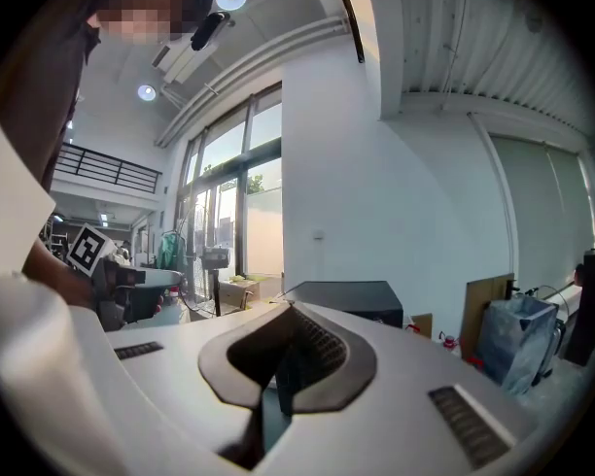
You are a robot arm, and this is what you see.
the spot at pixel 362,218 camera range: 123.4 cm.
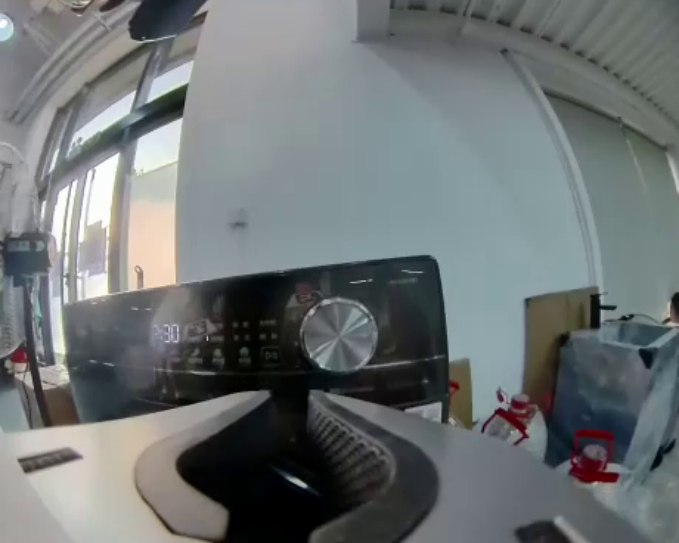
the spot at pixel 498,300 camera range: 96.4 cm.
